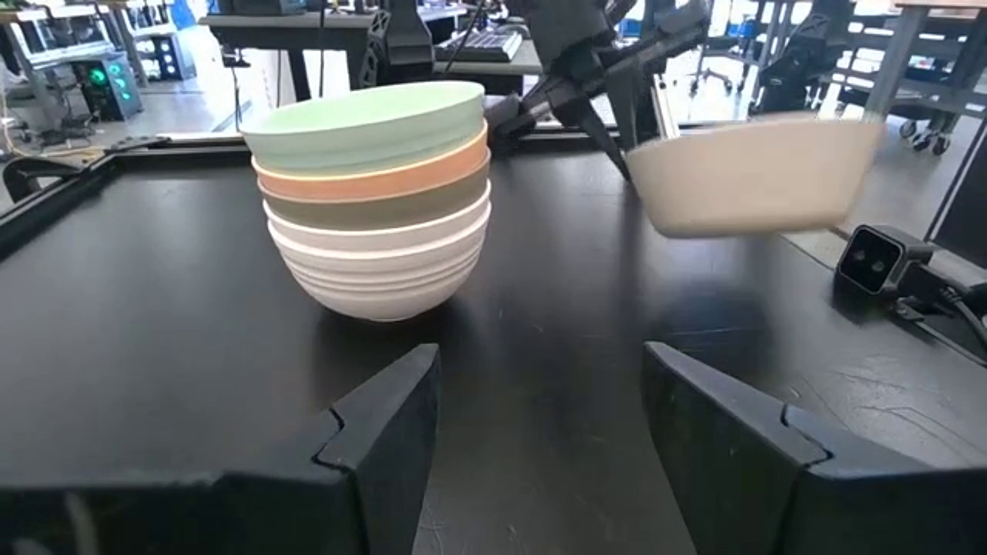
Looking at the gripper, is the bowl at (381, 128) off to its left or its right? left
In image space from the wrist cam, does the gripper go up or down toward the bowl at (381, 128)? up
